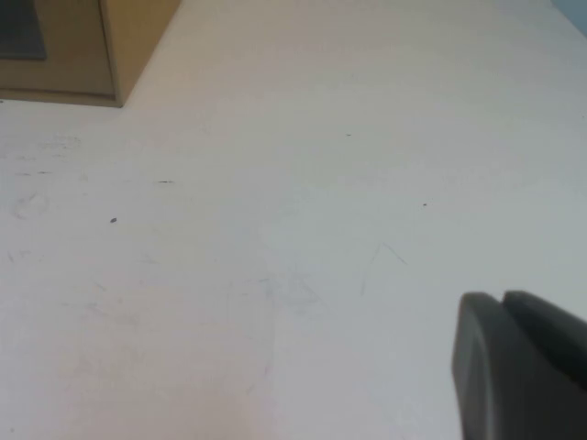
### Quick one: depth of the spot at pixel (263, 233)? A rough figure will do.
33 centimetres

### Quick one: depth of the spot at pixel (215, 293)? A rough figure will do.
30 centimetres

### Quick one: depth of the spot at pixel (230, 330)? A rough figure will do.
28 centimetres

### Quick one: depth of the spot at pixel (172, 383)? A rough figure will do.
25 centimetres

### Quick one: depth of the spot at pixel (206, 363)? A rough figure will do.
26 centimetres

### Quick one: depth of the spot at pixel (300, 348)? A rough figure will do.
27 centimetres

